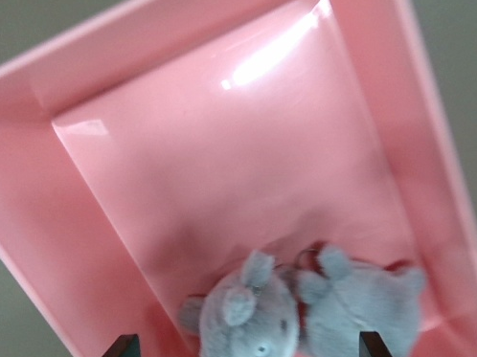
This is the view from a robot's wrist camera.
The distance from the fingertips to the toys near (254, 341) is 8 cm.
